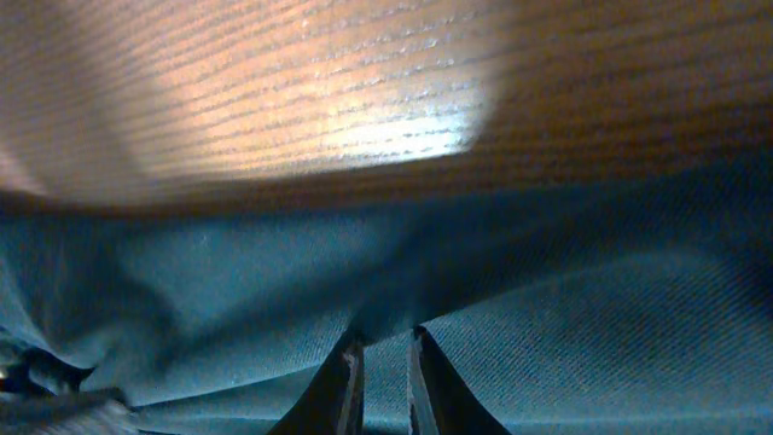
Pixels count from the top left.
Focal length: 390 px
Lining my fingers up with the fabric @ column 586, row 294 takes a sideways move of forty-eight millimetres right.
